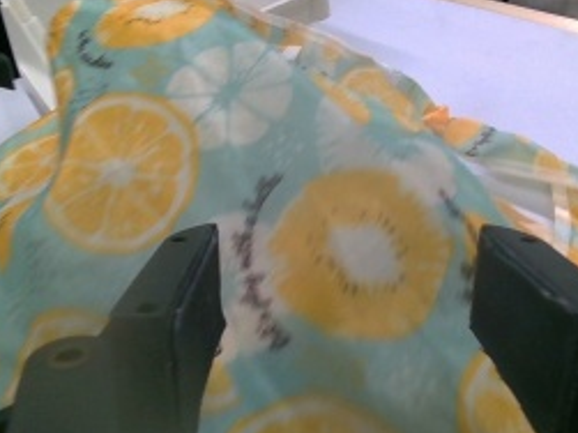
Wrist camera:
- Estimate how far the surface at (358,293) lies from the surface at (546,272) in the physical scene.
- 58 millimetres
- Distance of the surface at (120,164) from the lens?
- 159 millimetres
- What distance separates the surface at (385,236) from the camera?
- 134 millimetres
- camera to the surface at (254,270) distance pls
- 138 millimetres
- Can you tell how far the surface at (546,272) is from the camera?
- 79 millimetres
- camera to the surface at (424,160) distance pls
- 141 millimetres
